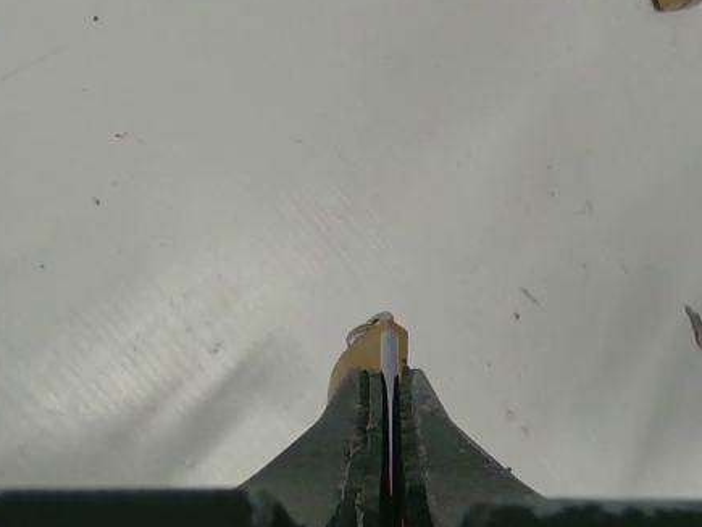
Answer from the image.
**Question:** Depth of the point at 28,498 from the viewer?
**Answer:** Looks like 3.5 cm.

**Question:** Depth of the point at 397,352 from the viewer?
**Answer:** Looks like 15.1 cm.

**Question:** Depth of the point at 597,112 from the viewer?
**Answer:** Looks like 42.0 cm.

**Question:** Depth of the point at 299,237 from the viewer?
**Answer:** Looks like 27.0 cm.

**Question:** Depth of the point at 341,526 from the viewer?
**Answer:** Looks like 5.9 cm.

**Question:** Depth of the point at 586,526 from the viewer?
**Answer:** Looks like 3.1 cm.

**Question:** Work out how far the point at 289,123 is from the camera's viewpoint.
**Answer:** Maybe 28.1 cm.

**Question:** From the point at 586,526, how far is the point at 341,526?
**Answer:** I get 3.3 cm.

